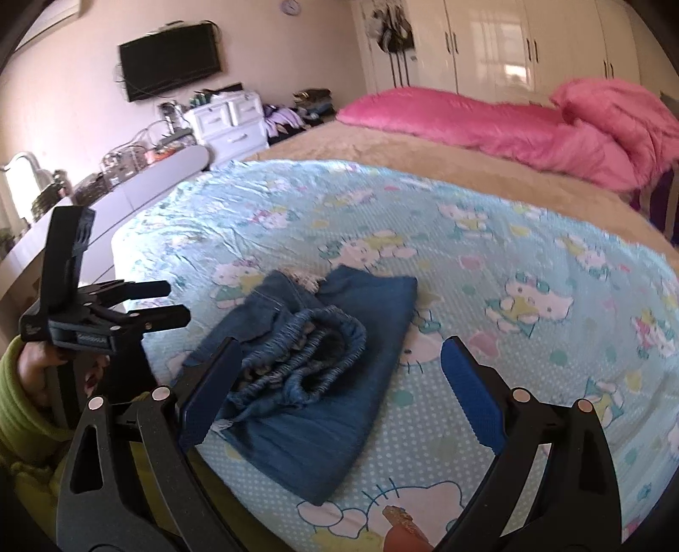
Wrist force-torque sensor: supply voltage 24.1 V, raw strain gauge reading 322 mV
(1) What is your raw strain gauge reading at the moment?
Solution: 322 mV
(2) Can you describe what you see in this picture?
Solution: A bedroom with a crumpled piece of blue denim clothing lying on a light blue cartoon-cat sheet, a bright pink quilt further back, white furniture along the walls, and a person at the left holding a black gripper device.
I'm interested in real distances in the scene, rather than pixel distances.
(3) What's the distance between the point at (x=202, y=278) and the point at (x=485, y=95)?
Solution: ~104.8 in
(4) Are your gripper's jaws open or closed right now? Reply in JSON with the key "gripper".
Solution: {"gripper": "open"}
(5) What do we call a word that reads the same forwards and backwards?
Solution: A word that reads the same in both directions is called a palindrome.
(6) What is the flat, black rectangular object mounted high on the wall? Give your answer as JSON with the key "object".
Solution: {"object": "television"}
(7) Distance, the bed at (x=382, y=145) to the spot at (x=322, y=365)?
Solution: ~32.8 in
